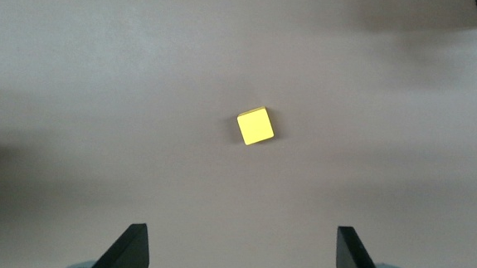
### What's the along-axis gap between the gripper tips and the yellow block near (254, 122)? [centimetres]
In the pointing direction, the distance still to close between the jaws and the yellow block near (254, 122) is 36.7 centimetres.

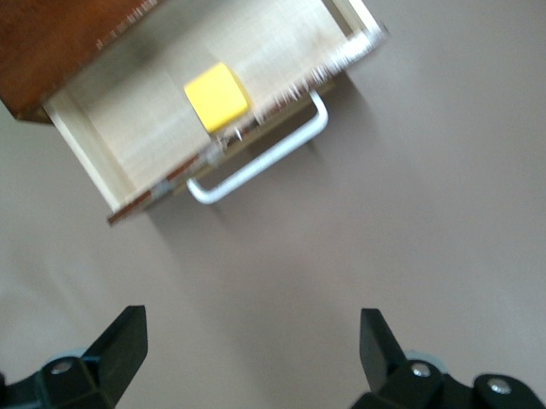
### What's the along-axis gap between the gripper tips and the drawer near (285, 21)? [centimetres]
In the pointing direction, the distance still to close between the jaws and the drawer near (285, 21) is 25.8 centimetres.

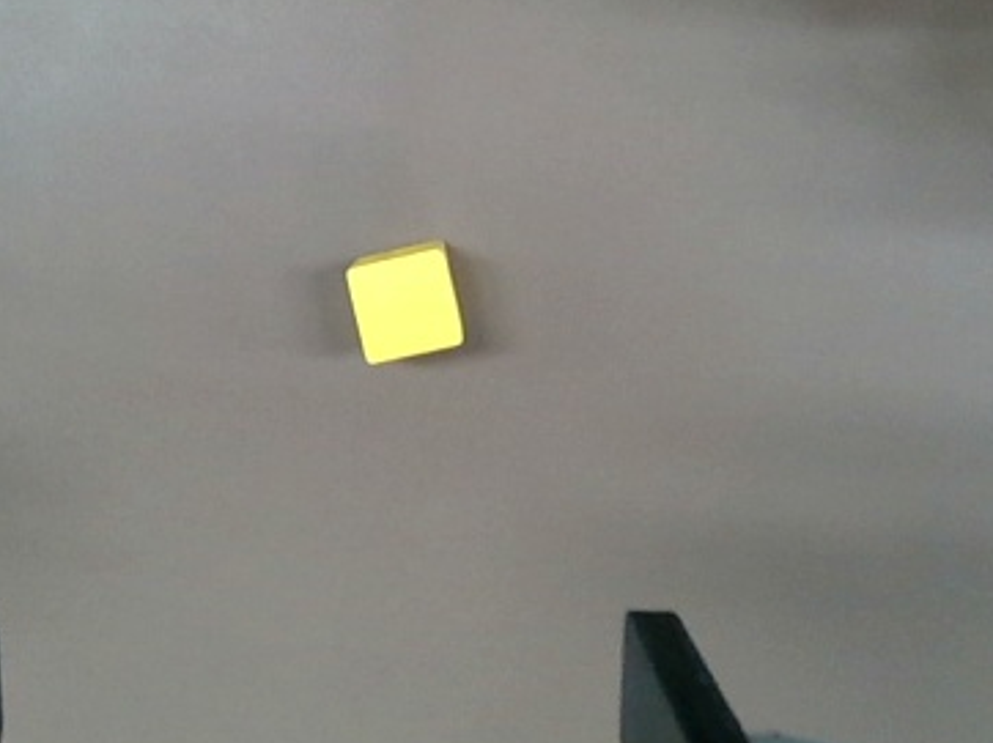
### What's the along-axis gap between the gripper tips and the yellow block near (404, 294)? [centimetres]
In the pointing direction, the distance still to close between the jaws and the yellow block near (404, 294) is 36.2 centimetres.

